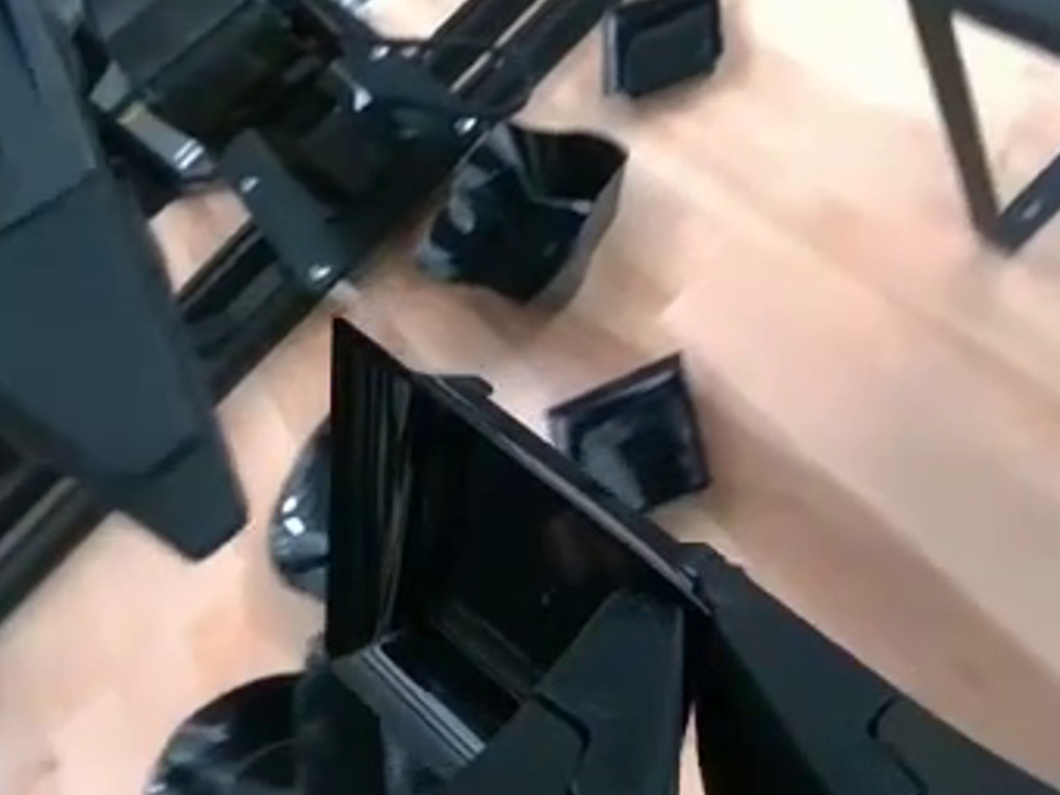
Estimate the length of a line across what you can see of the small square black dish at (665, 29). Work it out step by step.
Real span ~ 5.9 cm
Opposite edges: (607, 57), (719, 18)
Span in pixels = sqrt((719 - 607)**2 + (57 - 18)**2) = 119 px
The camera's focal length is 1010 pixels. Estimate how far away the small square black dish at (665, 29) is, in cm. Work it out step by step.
Distance = focal length * real span / span in pixels = 1010 * 5.9 / 119 = 50.1 cm
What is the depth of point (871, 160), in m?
0.422
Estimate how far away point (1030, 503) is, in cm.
33.4
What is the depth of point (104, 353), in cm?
12.5
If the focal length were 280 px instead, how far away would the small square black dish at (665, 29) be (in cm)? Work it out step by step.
Distance = focal length * real span / span in pixels = 280 * 5.9 / 119 = 13.9 cm
